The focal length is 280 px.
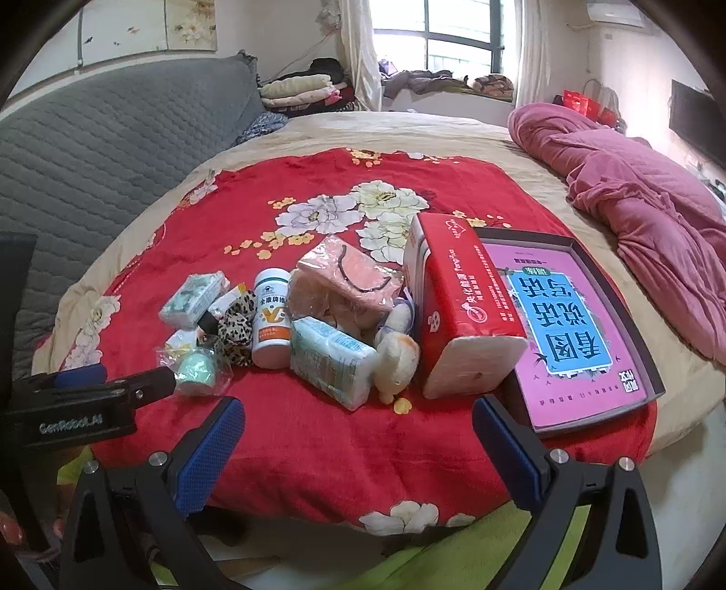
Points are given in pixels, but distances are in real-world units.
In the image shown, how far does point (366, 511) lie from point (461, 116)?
3.237 m

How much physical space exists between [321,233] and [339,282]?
8.37 inches

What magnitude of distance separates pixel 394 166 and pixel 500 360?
1.906 ft

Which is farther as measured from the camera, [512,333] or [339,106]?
[339,106]

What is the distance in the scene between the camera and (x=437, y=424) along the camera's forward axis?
21.1 centimetres

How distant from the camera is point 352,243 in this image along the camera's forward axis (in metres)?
0.396

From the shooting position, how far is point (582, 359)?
9.66 inches

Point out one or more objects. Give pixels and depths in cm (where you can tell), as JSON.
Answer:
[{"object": "small plush toy", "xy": [395, 359], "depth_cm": 20.6}, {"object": "red tissue pack", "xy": [458, 300], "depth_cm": 20.5}, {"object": "red floral blanket", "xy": [363, 431], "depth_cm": 21.2}, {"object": "wrapped pale-green tissue packet", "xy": [331, 363], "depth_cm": 21.3}, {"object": "shallow tray", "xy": [640, 347]}, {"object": "white supplement bottle", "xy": [271, 318], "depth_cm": 26.2}]

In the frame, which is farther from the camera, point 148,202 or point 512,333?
point 148,202

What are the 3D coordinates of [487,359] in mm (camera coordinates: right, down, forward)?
(98, 33, 199)

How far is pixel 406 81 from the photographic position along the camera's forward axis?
79.45 inches

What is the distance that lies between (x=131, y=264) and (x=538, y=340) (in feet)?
2.304

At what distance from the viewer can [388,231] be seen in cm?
41.5

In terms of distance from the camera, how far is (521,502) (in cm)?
6.5

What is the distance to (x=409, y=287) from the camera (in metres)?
0.295

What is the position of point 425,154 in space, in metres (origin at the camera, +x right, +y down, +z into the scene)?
(0.204, -0.509, 0.745)

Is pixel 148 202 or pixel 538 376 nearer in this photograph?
pixel 538 376

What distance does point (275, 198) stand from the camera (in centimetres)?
53.8
